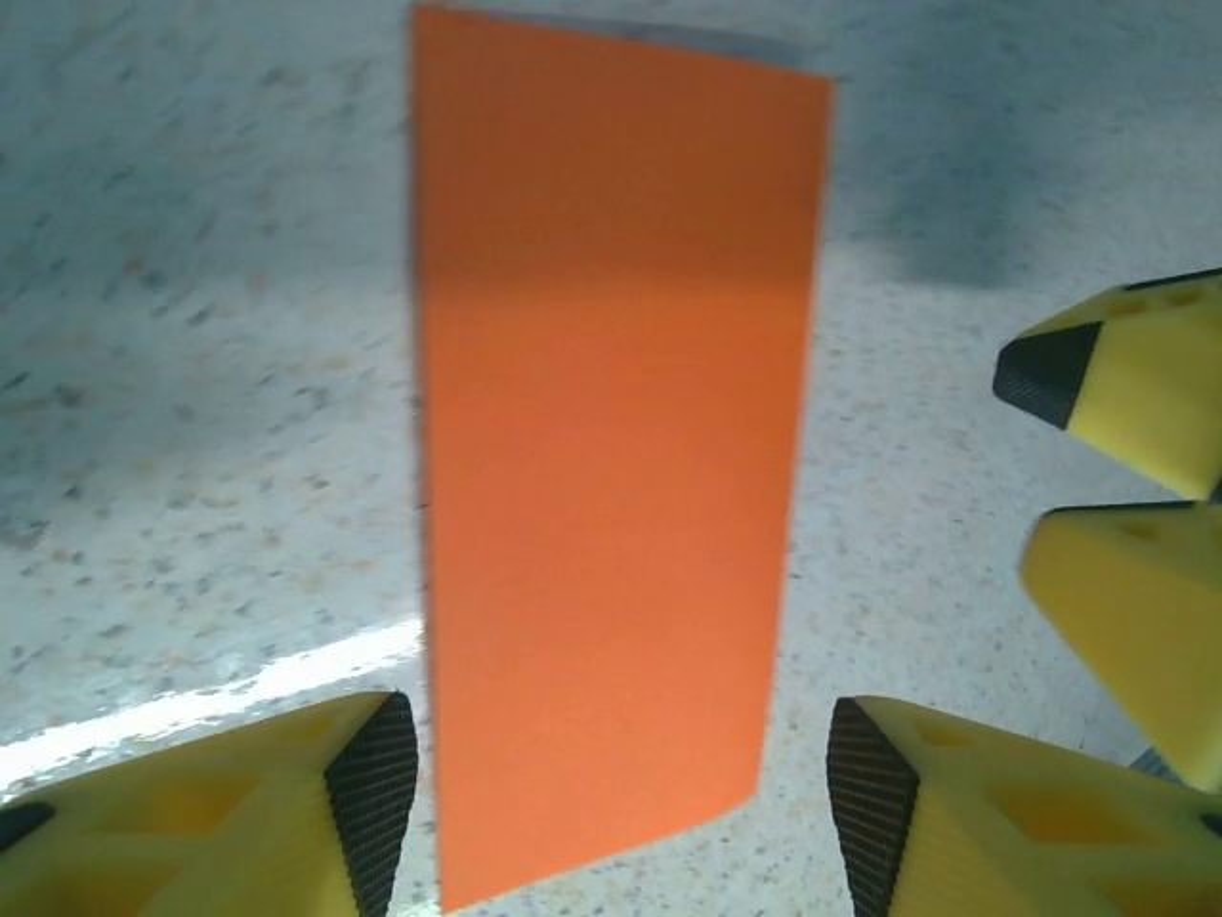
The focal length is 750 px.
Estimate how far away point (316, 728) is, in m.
0.078
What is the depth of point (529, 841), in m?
0.183
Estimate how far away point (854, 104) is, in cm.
18.8
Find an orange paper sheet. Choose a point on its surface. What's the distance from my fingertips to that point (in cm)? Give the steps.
Where the fingertips would meet: at (621, 730), depth ≈ 9.3 cm
Orange paper sheet: at (617, 191), depth ≈ 15.5 cm
Forward = object depth - fingertip depth = 15.5 - 9.3 = 6.2 cm
Right of the fingertips ≈ 0.0 cm
Down from the fingertips ≈ -9.0 cm
Distance = √(forward² + right² + down²) = √(6.2² + 0.0² + (-9.0)²) = 10.9 cm
